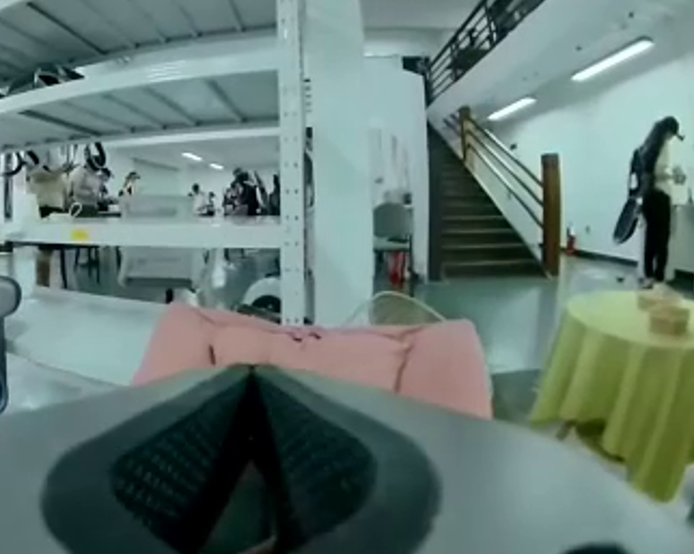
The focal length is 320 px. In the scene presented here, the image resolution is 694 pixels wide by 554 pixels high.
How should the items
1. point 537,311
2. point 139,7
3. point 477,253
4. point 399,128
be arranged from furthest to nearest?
point 477,253
point 399,128
point 537,311
point 139,7

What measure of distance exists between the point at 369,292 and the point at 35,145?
1.790 metres

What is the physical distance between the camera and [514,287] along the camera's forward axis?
3.174 meters

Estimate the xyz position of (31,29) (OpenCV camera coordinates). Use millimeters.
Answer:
(-1197, -930, 628)

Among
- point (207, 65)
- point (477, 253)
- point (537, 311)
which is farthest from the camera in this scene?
point (477, 253)

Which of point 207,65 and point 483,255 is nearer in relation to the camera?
point 207,65

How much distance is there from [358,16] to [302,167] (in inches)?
32.05

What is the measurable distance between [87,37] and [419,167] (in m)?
2.909

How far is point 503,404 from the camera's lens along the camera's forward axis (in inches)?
64.99

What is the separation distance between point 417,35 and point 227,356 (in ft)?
25.614

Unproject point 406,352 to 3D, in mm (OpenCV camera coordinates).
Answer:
(112, 141, 636)

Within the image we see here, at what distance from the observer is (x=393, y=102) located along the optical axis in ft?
9.992

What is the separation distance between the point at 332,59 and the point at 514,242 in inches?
136.52

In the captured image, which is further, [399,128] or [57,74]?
[399,128]

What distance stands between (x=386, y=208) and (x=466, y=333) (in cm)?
209.7

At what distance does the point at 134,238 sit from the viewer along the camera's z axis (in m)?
0.697

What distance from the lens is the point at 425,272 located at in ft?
10.666

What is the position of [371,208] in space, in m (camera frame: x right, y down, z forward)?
(0.095, -0.245, 1.181)

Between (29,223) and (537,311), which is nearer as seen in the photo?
(29,223)

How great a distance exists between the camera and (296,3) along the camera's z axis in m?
0.612

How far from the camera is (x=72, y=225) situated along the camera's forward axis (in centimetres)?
66.6

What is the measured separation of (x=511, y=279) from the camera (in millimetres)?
3469

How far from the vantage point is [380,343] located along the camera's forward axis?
0.644 metres
